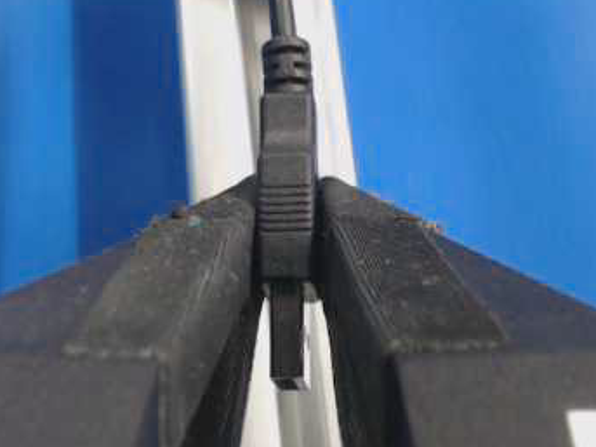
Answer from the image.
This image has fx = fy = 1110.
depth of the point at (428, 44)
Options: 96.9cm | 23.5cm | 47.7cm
23.5cm
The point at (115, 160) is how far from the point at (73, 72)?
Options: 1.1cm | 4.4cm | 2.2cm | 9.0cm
2.2cm
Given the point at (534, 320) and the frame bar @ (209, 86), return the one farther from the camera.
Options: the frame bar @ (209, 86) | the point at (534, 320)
the frame bar @ (209, 86)
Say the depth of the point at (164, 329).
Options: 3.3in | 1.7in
3.3in
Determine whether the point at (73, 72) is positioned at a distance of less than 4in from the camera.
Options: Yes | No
No
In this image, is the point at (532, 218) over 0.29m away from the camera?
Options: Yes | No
No
